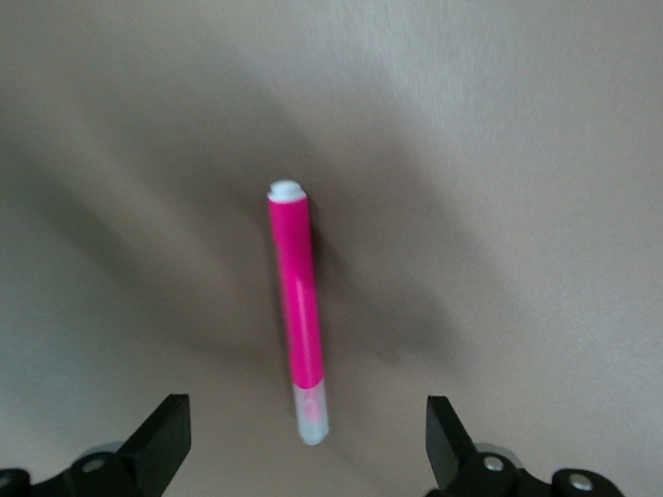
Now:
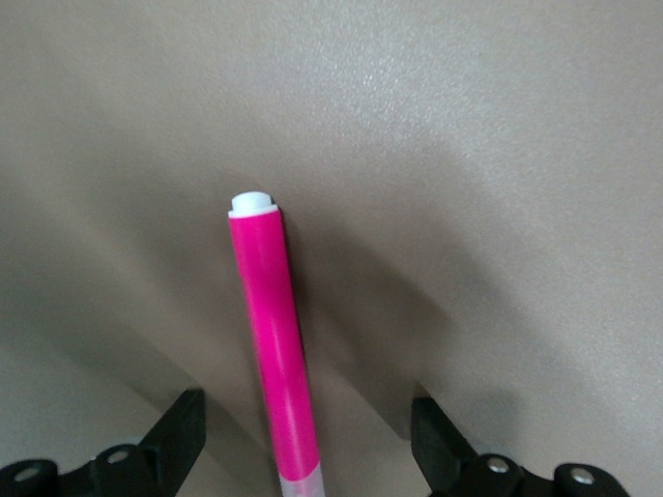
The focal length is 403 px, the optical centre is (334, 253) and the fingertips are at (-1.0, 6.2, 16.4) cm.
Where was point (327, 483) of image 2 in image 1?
[329, 396]
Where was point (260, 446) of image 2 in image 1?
[277, 359]
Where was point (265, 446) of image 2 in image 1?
[282, 359]
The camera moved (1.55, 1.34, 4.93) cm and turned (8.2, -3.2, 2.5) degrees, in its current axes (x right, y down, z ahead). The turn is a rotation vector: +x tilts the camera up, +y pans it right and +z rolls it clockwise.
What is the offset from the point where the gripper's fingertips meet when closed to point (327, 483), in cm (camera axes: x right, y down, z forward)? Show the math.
Same point in image 1: (329, 396)
Lens distortion: small
Corrected for the turn = (329, 396) rotated by (-8.2, 3.2, -2.5) degrees = (360, 465)
Shift in x = 360 − 327 = 33 px
Pixels from centre = 360 − 334 = 26 px
Depth = (focal length × move right − pixels from centre × move ahead) ÷ shift = (403 × 1.55 − 26 × 4.93) ÷ 33 = (624.65 − 128.18) ÷ 33 = 496.47 ÷ 33 = 15.0 cm
Right of the camera = (x − centre x) × depth ÷ focal length = (327 − 334) × 15.0 ÷ 403 = -0.3 cm
Down from the camera = (y − centre y) × depth ÷ focal length = (483 − 253) × 15.0 ÷ 403 = 8.6 cm
Offset = (right, down, depth) − fingertips = (-0.3, 8.6, 15.0) − (-1.0, 6.2, 16.4) = (0.7, 2.4, -1.4) cm
Would closing now pinch that exact spot? no
